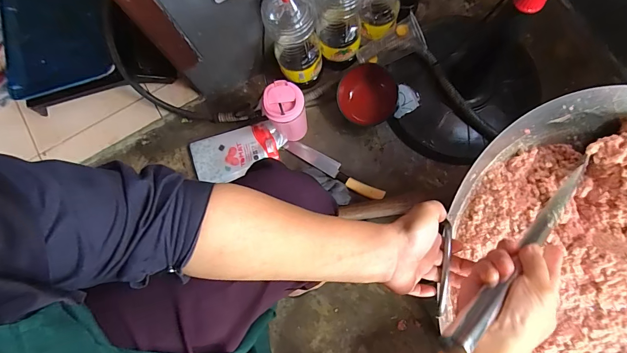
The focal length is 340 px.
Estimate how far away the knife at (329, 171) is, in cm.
81.3
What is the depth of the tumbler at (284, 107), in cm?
75.7
